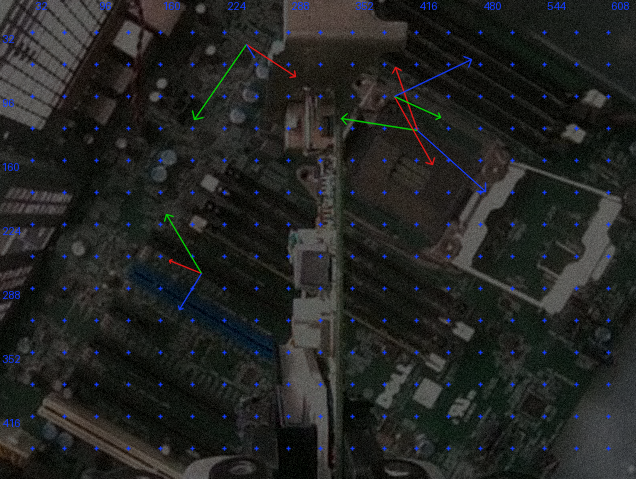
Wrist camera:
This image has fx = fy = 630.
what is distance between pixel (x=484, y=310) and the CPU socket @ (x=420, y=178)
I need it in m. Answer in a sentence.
I'd say 0.078 m.
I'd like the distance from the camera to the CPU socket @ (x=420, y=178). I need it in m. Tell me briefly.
Close to 0.333 m.
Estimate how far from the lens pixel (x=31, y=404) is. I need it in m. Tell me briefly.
Looks like 0.318 m.
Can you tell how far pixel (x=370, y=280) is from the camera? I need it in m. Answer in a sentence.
I'd estimate 0.332 m.
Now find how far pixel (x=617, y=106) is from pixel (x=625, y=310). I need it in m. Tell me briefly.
Close to 0.109 m.
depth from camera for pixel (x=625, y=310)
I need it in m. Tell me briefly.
0.349 m, roughly.
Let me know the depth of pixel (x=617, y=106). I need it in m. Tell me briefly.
Close to 0.340 m.
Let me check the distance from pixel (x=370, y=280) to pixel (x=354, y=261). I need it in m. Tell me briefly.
roughly 0.013 m
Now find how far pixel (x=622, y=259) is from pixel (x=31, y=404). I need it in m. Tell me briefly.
About 0.325 m.
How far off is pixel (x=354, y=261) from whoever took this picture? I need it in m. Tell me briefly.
Around 0.331 m.
